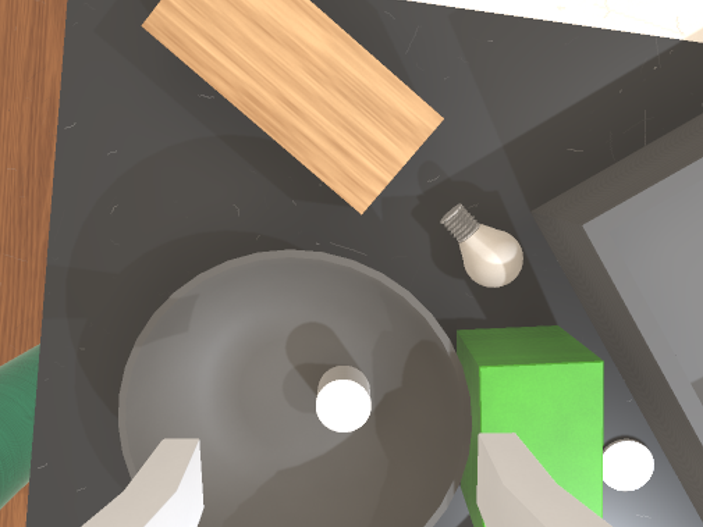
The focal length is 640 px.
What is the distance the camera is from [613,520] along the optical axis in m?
0.305

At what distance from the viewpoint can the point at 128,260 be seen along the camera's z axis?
0.286 metres

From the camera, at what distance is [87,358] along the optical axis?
29.3cm

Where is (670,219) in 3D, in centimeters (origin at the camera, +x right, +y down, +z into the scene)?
(13.6, -1.9, 28.0)

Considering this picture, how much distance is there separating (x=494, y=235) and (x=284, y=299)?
0.305 ft

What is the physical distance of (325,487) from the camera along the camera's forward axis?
0.294m

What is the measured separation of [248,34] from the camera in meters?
0.236

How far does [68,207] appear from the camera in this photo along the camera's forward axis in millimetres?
283

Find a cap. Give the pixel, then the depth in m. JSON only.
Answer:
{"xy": [343, 399], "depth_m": 0.271}

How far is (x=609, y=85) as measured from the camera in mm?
275

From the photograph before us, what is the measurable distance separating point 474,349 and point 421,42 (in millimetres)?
130

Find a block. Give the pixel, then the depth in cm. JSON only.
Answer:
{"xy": [536, 405], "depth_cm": 24.0}

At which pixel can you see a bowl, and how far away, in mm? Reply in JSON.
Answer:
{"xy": [265, 426], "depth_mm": 294}

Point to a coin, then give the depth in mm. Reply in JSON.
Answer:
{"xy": [627, 465], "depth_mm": 298}

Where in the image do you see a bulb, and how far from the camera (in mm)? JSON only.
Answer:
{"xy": [485, 249], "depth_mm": 263}

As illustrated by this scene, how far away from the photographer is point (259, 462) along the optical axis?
0.972ft

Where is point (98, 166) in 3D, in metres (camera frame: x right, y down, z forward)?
(-0.112, -0.043, 0.280)
